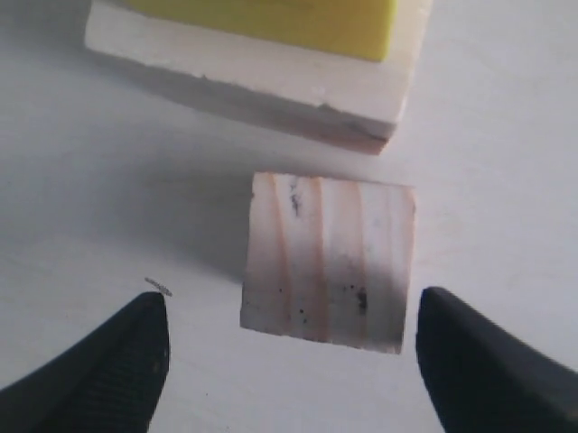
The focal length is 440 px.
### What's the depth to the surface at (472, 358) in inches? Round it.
4

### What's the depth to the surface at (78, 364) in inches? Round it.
3

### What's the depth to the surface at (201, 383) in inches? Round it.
8

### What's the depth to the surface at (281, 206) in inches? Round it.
5

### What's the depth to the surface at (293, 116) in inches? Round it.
5

